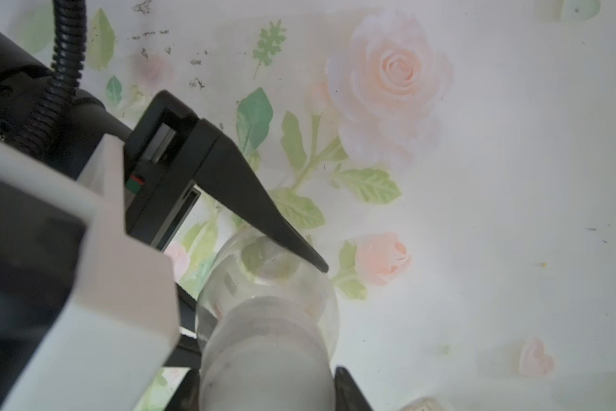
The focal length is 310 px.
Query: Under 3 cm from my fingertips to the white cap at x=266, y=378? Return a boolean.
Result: True
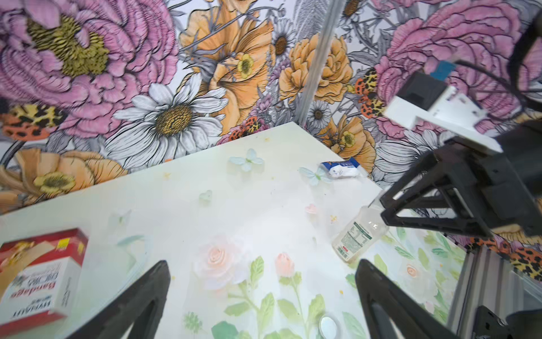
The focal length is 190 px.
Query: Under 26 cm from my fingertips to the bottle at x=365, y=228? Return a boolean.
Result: False
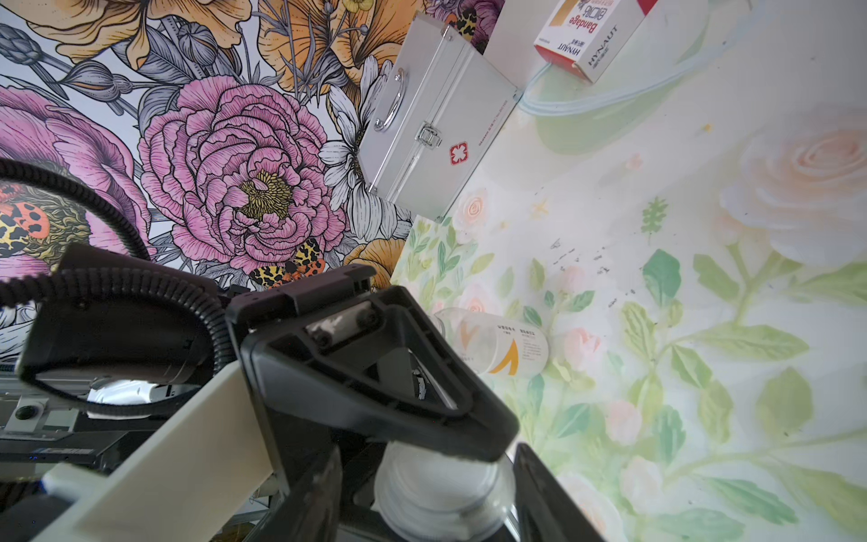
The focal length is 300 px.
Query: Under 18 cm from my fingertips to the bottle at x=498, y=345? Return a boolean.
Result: False
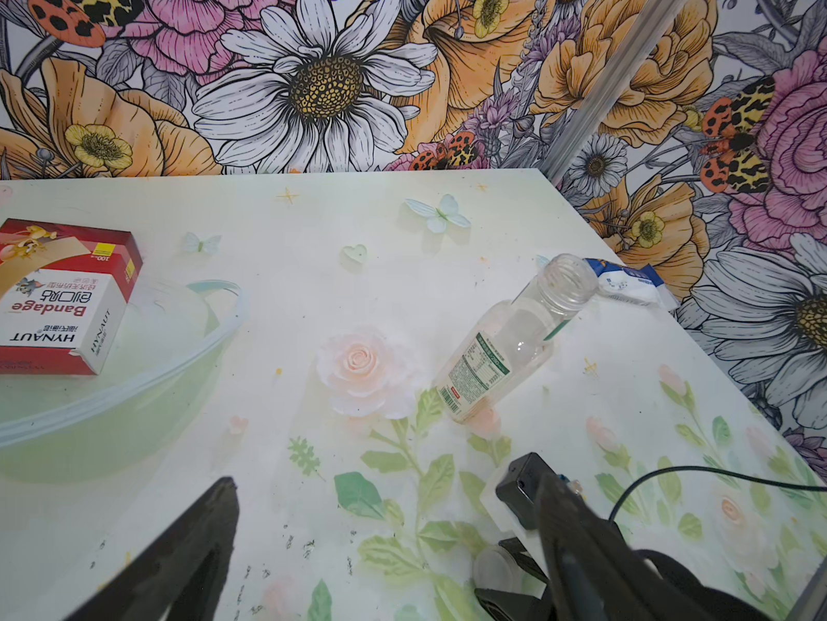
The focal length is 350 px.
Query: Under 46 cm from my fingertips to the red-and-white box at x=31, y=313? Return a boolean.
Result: True
